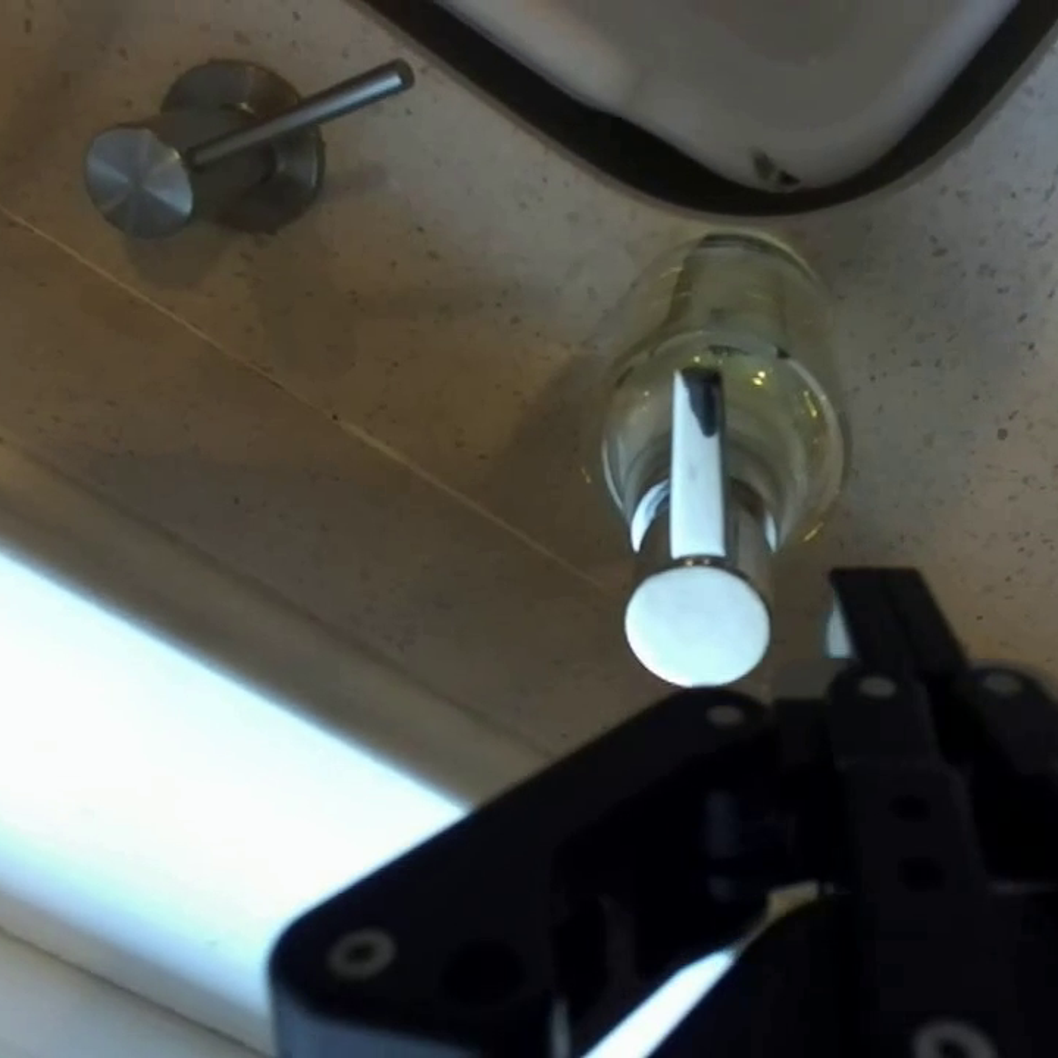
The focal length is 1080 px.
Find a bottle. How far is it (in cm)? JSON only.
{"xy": [717, 401], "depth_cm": 23.0}
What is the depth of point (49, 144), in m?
0.36
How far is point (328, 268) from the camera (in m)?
0.38
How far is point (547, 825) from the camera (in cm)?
10.1
